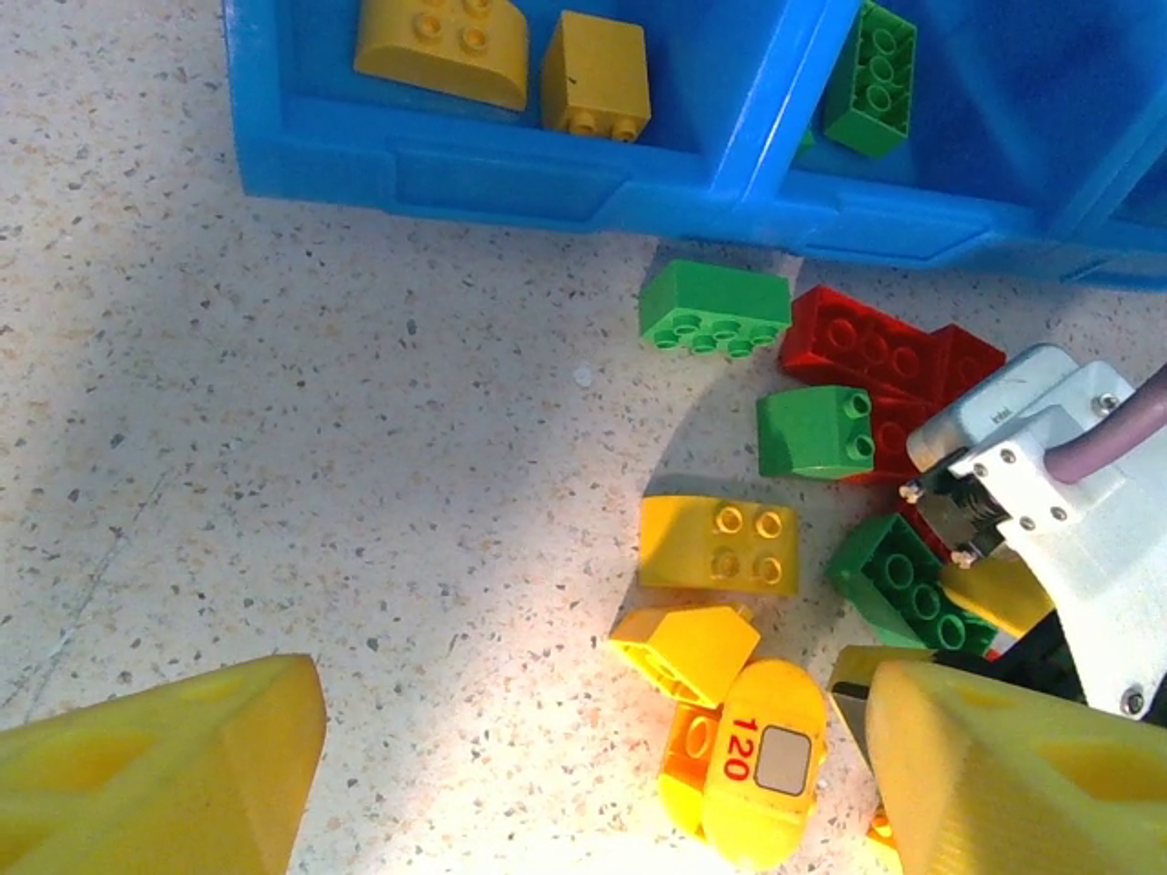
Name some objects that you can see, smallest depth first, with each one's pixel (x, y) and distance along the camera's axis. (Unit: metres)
yellow toy block: [741, 779]; 0.217 m
yellow toy block: [693, 657]; 0.221 m
yellow toy block: [1007, 595]; 0.242 m
yellow toy block: [686, 542]; 0.243 m
yellow toy block: [475, 50]; 0.248 m
green toy block: [697, 307]; 0.248 m
yellow toy block: [595, 75]; 0.250 m
green toy block: [817, 432]; 0.261 m
blue plastic bin: [1036, 144]; 0.283 m
red toy block: [834, 336]; 0.284 m
green toy block: [867, 108]; 0.310 m

